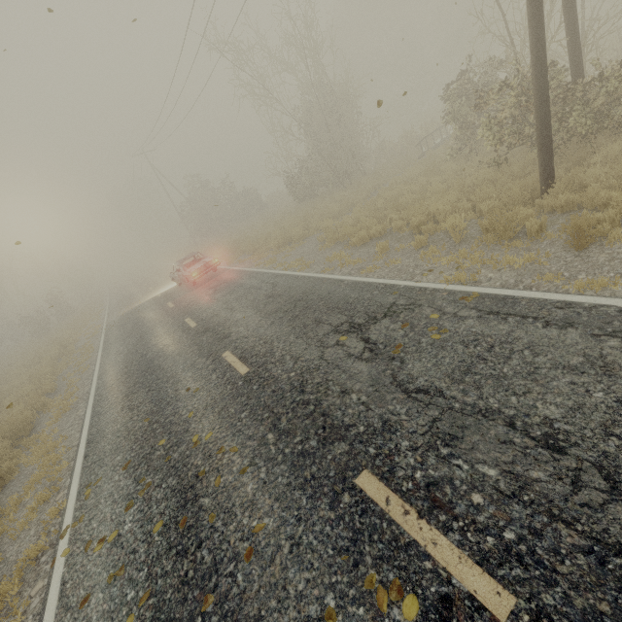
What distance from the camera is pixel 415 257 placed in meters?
7.88

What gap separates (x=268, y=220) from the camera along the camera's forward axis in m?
25.2

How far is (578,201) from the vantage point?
20.5ft

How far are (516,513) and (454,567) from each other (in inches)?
25.1

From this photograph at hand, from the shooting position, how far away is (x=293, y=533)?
10.2 feet

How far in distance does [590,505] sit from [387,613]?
66.4 inches

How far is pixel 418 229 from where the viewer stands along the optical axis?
914cm

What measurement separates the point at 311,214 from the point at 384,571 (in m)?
17.2

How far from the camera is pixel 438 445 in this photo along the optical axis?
10.4ft

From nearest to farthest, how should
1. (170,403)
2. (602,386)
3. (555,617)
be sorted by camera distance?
(555,617) → (602,386) → (170,403)

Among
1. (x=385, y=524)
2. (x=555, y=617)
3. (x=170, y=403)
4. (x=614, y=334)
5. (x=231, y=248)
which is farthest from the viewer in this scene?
(x=231, y=248)

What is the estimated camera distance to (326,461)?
3619 millimetres

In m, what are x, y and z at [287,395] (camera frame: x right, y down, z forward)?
(-0.38, 1.35, 5.00)

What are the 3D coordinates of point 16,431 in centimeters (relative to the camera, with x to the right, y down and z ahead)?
(-905, 368, 955)

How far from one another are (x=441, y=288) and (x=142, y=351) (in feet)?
32.5

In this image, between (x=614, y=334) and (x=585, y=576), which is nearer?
(x=585, y=576)

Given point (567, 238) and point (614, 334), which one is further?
point (567, 238)

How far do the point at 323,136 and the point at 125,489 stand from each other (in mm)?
21151

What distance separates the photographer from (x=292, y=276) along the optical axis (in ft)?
34.7

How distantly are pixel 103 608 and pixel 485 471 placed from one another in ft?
14.1

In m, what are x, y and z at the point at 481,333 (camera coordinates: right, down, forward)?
(2.35, 0.32, 4.29)

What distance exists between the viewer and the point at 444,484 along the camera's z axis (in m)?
2.84

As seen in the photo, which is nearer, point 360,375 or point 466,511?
point 466,511
